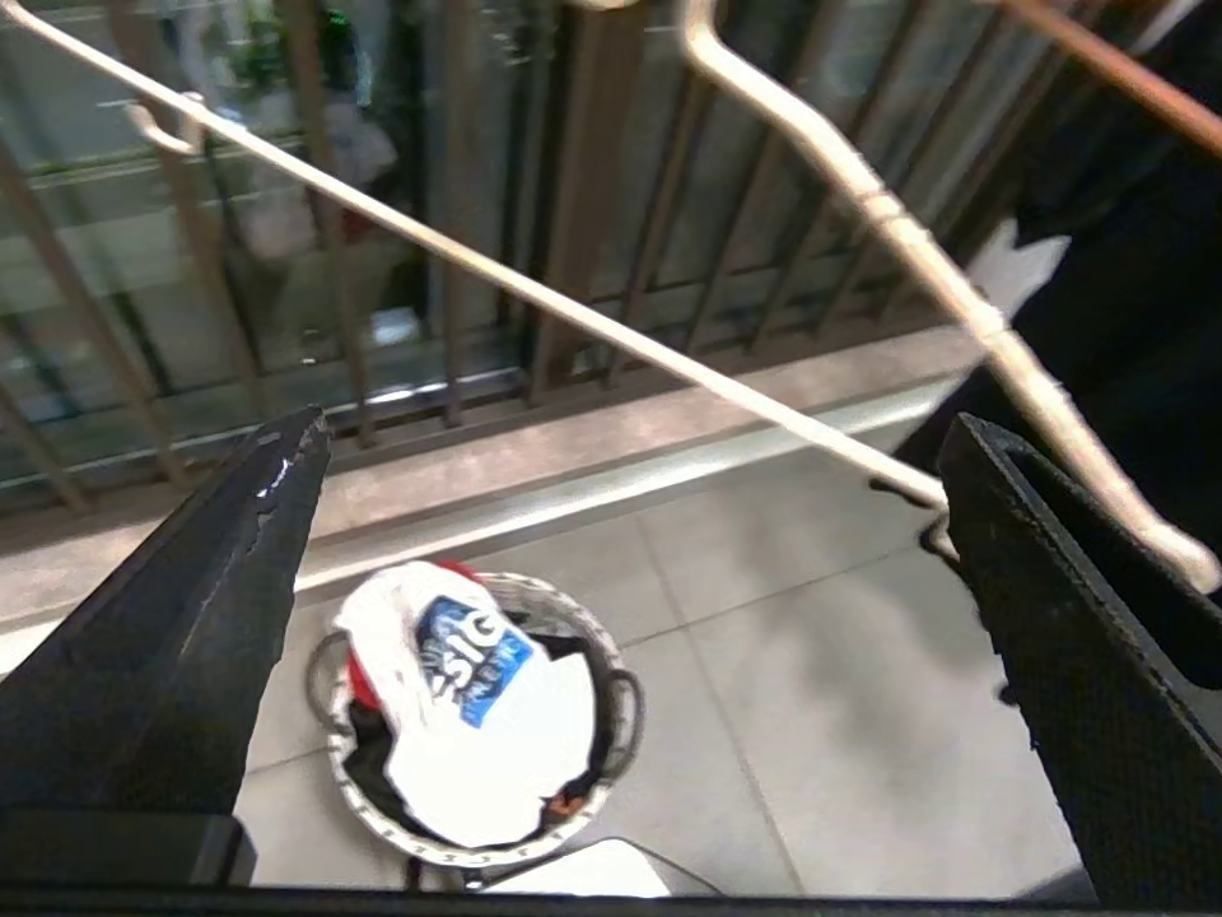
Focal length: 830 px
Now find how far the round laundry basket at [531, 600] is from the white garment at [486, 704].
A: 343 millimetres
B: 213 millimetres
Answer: B
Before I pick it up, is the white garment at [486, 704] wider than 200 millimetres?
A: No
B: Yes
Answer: B
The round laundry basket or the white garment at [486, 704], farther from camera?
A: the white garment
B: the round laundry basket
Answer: B
